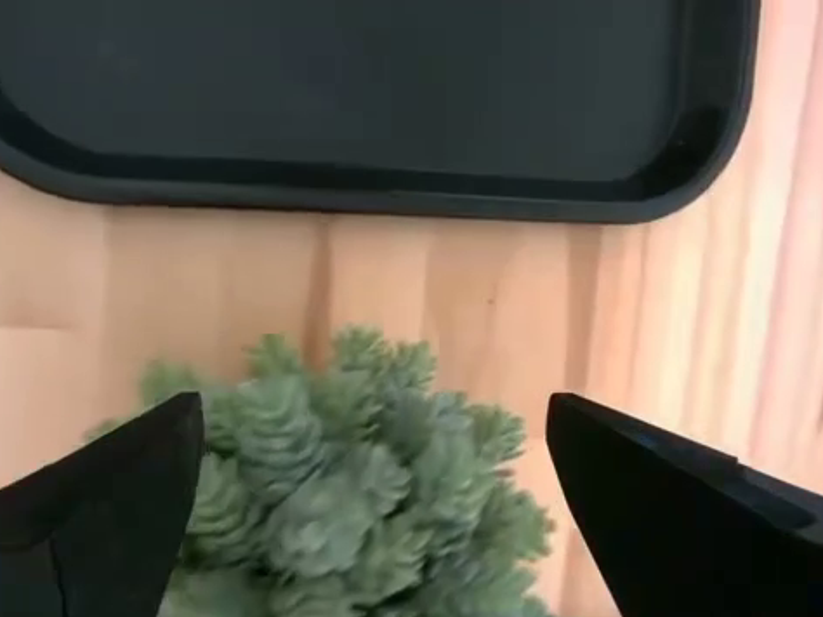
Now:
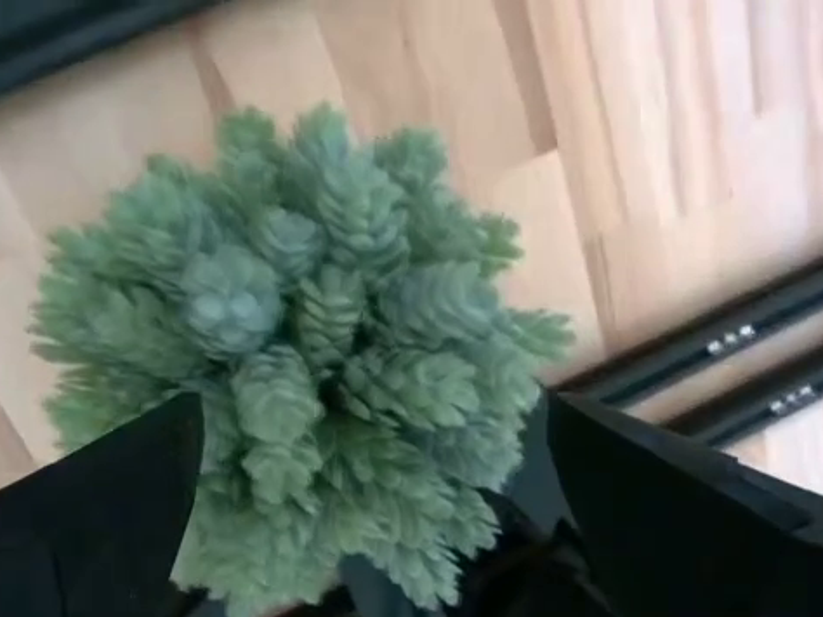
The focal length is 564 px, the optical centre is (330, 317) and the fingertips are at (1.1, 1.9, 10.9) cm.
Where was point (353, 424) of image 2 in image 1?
out of view
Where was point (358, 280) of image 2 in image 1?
[426, 541]
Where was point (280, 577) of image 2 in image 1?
out of view
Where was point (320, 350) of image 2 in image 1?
[364, 592]
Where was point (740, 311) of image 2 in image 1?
out of view
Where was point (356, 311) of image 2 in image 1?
[410, 570]
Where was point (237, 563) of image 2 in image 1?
out of view
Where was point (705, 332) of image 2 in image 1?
out of view
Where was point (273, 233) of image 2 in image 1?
[373, 475]
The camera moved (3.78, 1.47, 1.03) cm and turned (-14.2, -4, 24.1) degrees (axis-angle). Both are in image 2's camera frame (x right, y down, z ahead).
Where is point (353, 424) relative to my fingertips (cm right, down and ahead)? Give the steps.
In image 1: out of view, so can't triangulate
Estimated depth ≈ 13.1 cm
Right of the camera = (x - centre x) × depth / focal length = (353 - 330) × 13.1 / 564 = 0.5 cm
Down from the camera = (y - centre y) × depth / focal length = (424 - 317) × 13.1 / 564 = 2.5 cm
From the fingertips = (right, down, depth) - fingertips = (0.5, 2.5, 13.1) - (1.1, 1.9, 10.9) = (-0.6, 0.6, 2.2) cm
Between the fingers? no
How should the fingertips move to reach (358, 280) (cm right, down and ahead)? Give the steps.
In image 1: (426, 541)
Lens distortion: small
Corrected for the turn = (426, 541) rotated by (14.2, 4, -24.1) degrees = (512, 334)
Disparity in x = 512 - 358 = 154 px
Pixels from centre = 512 - 330 = 182 px
Depth = (focal length × move right - pixels from centre × move ahead) / disparity = (564 × 3.78 - 182 × 1.03) / 154 = (2131.92 - 187.46) / 154 = 1944.46 / 154 = 12.6 cm
Right of the camera = (x - centre x) × depth / focal length = (358 - 330) × 12.6 / 564 = 0.6 cm
Down from the camera = (y - centre y) × depth / focal length = (280 - 317) × 12.6 / 564 = -0.8 cm
From the fingertips = (right, down, depth) - fingertips = (0.6, -0.8, 12.6) - (1.1, 1.9, 10.9) = (-0.5, -2.7, 1.7) cm
Between the fingers? no
